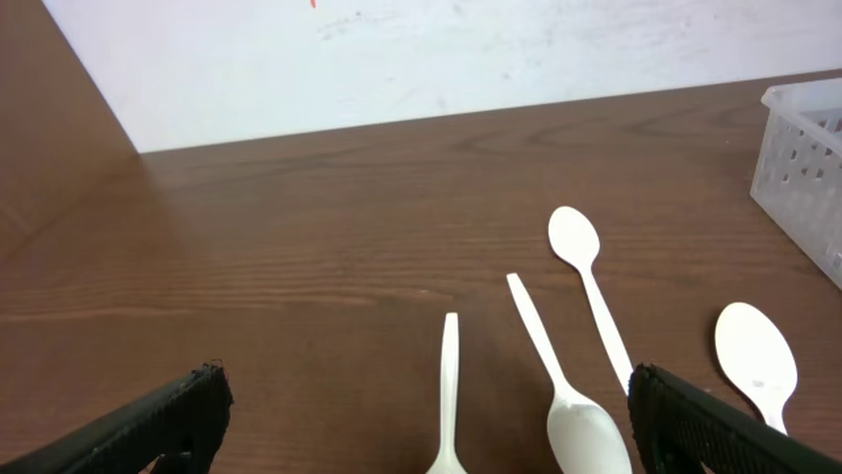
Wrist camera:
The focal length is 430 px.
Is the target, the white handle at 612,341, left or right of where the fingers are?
right

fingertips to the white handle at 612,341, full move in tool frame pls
right by 12.2 centimeters, down by 10.9 centimeters, forward by 14.7 centimeters

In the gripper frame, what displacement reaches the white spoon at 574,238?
right by 12.3 centimeters, down by 8.2 centimeters, forward by 24.2 centimeters

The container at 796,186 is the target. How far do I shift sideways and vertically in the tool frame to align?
right by 26.6 centimeters, down by 2.8 centimeters

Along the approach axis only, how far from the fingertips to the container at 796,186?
~21.7 centimeters

